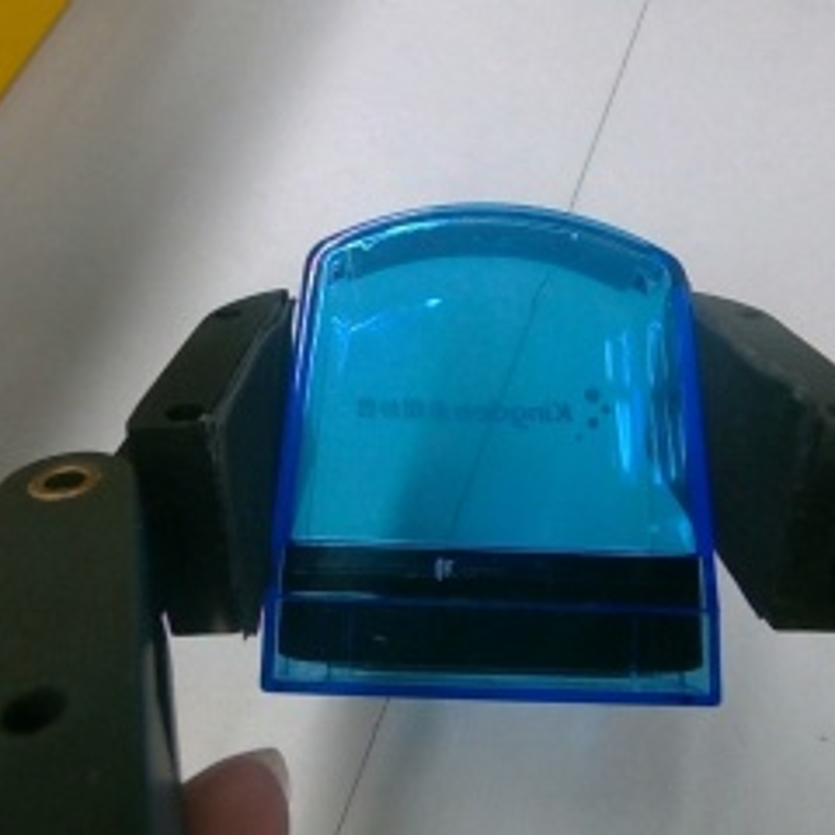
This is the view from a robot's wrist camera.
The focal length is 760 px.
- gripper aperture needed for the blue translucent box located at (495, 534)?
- 2.0 inches
